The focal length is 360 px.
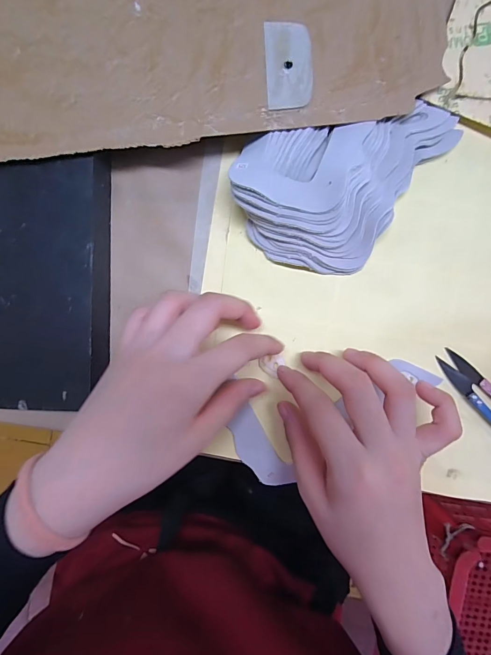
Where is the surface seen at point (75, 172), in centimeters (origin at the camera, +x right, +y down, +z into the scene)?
(-10.7, -9.8, 22.6)

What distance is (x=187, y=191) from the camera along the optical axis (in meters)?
0.252

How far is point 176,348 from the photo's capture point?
19.7 cm

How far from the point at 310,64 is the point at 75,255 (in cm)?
19.2

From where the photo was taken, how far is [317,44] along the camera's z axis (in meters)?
0.224

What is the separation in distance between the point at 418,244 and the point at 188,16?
8.21 inches

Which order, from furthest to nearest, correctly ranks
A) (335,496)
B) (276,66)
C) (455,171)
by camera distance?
(455,171)
(276,66)
(335,496)

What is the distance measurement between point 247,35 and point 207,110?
52 mm

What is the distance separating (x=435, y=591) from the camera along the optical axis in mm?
215

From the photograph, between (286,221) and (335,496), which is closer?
(335,496)

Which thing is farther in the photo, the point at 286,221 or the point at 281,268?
the point at 281,268

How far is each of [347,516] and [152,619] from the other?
0.151 meters

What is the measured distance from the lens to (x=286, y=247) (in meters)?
0.242

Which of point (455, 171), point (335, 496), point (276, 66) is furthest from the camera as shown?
point (455, 171)

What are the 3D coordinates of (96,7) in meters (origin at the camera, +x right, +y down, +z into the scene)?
(-0.091, -0.195, 0.218)

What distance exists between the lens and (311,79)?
0.224 m

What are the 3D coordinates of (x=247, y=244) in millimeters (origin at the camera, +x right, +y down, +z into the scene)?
(1, -59, 254)

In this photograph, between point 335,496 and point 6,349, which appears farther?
point 6,349

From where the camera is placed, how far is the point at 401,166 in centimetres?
23.6

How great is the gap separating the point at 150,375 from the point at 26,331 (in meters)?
0.107

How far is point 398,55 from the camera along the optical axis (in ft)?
0.742

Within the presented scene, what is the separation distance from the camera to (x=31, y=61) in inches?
8.60

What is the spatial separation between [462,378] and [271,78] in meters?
0.240
